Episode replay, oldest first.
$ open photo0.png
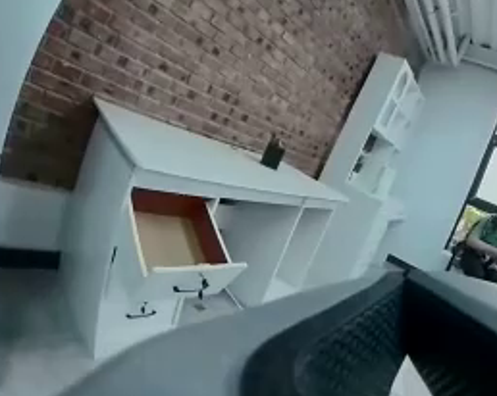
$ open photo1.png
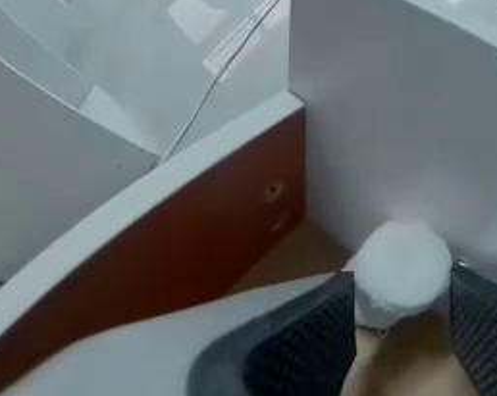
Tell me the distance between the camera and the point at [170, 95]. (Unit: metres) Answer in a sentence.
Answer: The point at [170, 95] appears at a camera distance of 0.87 m.
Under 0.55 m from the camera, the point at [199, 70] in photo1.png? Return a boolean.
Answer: False
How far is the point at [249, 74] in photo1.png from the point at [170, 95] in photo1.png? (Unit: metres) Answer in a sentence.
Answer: Measured point to point, the point at [249, 74] in photo1.png and the point at [170, 95] in photo1.png are 0.25 m apart.
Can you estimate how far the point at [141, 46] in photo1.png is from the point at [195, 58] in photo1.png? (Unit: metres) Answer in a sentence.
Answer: The direct distance between the point at [195, 58] in photo1.png and the point at [141, 46] in photo1.png works out to 0.27 m.
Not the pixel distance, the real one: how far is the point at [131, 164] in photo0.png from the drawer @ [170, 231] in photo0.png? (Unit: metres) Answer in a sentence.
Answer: The distance separating the point at [131, 164] in photo0.png and the drawer @ [170, 231] in photo0.png is roughly 0.30 m.
